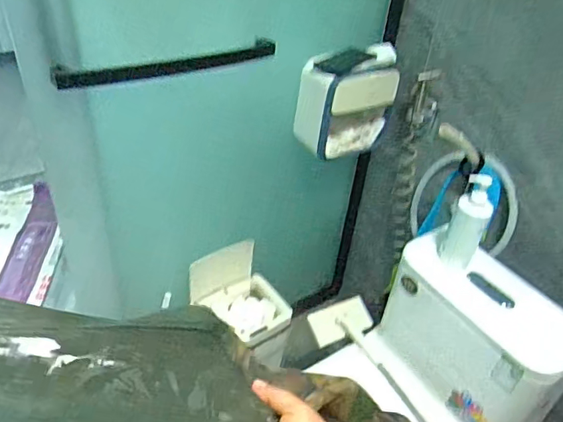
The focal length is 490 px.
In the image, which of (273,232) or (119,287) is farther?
(273,232)

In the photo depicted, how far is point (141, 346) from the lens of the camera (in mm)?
426

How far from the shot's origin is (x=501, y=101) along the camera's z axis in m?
1.164

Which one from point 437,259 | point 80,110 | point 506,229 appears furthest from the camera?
point 506,229

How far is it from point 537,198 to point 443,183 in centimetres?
22.5

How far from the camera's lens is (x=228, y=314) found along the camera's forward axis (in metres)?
1.432

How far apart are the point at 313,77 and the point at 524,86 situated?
48.5cm

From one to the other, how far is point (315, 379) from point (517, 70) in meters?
0.951

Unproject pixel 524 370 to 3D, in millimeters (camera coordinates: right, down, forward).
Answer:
(460, 302, 927)

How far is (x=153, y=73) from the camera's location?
3.194ft

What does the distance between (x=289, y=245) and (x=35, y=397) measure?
4.209 feet

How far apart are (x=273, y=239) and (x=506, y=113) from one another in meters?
0.755

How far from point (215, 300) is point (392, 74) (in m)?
0.803

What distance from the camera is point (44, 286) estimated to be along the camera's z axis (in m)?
1.898

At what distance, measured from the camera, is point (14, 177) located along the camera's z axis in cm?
259.1

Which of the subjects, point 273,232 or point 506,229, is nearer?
point 506,229

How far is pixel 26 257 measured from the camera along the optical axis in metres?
2.007

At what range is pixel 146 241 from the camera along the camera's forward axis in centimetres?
125.4

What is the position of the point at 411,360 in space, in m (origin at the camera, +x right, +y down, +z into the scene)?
(0.312, 0.360, 1.178)

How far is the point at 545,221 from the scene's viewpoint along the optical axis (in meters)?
1.151

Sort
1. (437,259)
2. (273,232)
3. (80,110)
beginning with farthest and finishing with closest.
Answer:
(273,232)
(437,259)
(80,110)

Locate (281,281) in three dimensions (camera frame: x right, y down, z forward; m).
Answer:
(0.001, 0.243, 1.699)

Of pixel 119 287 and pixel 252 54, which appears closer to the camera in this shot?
pixel 252 54
